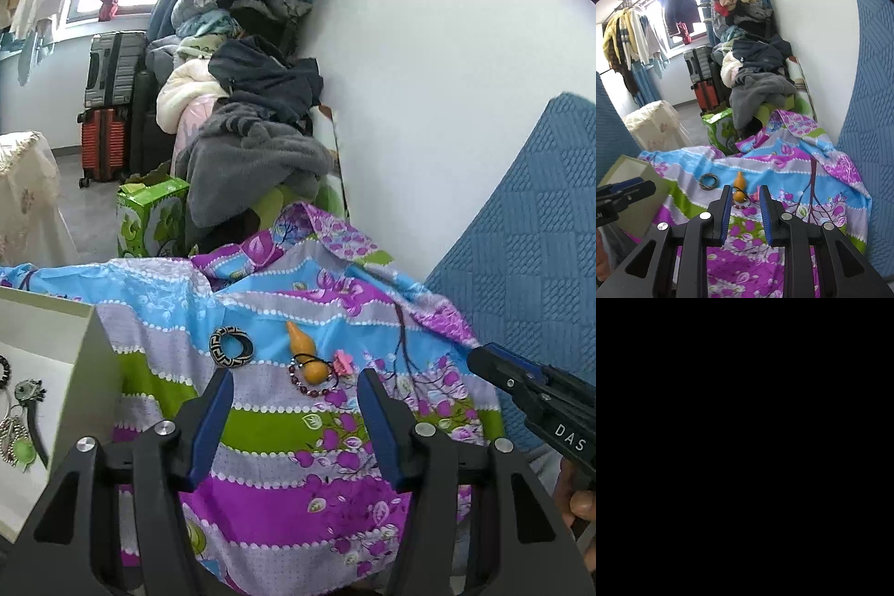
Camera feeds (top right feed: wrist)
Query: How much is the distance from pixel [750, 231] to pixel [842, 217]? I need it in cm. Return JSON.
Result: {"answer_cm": 18.4}
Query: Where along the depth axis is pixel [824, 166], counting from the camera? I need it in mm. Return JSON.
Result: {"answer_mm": 297}
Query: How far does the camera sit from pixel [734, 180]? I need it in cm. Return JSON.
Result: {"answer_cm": 32.7}
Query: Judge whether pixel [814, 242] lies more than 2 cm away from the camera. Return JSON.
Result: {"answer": true}
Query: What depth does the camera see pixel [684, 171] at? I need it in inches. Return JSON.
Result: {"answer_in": 15.6}
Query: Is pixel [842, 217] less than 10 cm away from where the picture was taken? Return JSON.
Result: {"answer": false}
